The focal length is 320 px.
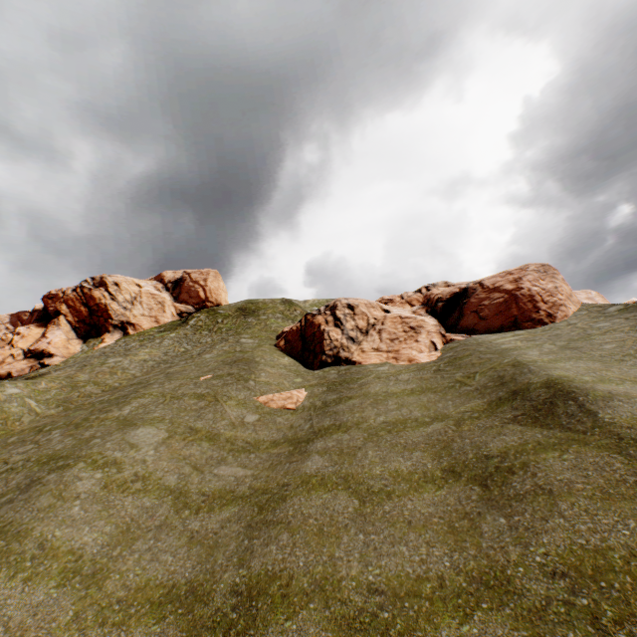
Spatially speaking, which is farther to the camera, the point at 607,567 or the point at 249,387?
the point at 249,387

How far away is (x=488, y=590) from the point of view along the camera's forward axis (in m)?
5.36

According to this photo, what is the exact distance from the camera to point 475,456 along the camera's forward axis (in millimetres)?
8750

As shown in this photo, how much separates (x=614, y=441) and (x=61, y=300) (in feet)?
195

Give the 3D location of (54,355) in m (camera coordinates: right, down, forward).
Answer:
(-31.92, 4.51, 38.47)

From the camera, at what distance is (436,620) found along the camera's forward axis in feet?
16.8

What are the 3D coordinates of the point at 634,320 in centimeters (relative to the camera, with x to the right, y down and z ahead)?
(1579, 12, 1591)

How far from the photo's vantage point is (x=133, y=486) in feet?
37.0

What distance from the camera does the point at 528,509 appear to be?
650 centimetres

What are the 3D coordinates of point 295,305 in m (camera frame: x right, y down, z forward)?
(-3.68, -2.11, 50.12)

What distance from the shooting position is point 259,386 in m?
20.1

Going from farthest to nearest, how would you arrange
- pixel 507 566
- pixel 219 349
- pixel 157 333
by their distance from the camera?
pixel 157 333 > pixel 219 349 > pixel 507 566

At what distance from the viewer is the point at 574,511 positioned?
6027 mm

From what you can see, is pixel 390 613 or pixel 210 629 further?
pixel 210 629

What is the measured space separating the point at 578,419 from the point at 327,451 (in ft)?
24.3

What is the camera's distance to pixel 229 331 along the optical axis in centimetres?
4066

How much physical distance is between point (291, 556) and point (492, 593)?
13.2 feet

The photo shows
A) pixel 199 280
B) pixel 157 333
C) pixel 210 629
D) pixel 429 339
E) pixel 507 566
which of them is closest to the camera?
pixel 507 566

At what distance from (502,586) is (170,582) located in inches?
281

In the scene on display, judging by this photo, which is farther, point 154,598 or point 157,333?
point 157,333

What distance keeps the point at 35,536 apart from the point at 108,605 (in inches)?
149

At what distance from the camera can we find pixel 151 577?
775 centimetres

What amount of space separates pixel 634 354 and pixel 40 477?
2351 cm
